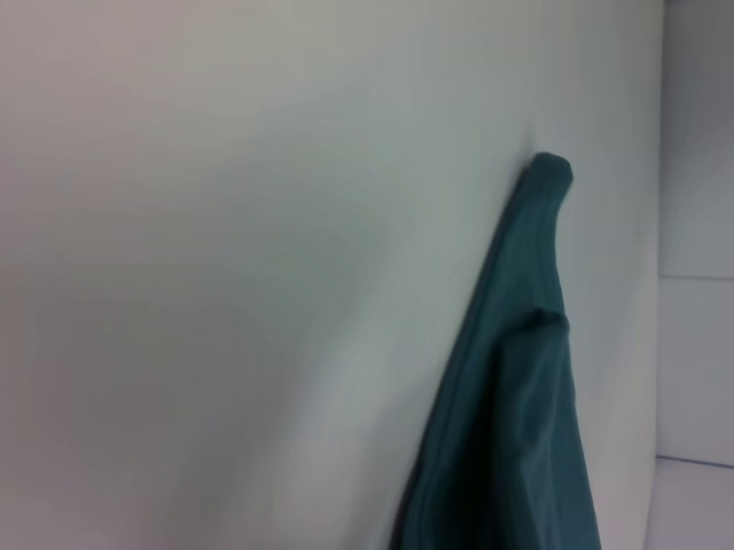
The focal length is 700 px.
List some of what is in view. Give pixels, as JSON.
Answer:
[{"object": "shirt", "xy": [516, 400]}]

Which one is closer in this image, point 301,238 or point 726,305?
point 301,238

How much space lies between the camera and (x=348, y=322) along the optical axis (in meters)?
0.168

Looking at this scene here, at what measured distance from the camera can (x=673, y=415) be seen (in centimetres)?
115.1

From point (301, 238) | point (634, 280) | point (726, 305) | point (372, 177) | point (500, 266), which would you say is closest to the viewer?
point (301, 238)

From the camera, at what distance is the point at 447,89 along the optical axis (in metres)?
0.221

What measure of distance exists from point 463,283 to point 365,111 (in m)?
0.094

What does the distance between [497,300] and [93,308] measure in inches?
7.63

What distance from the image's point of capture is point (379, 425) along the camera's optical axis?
0.615ft

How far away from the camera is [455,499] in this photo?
23.6cm

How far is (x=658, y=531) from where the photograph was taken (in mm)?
1107

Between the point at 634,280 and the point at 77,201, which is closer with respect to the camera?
the point at 77,201

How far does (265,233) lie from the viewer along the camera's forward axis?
135 millimetres

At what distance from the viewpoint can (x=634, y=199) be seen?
2.295 feet

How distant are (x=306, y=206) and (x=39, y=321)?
67mm

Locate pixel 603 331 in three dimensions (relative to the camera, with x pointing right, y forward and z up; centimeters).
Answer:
(19.5, 56.1, -4.1)

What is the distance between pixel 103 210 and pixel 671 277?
103.6cm

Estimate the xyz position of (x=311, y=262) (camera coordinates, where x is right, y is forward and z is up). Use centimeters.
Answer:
(-1.0, 15.1, 0.4)
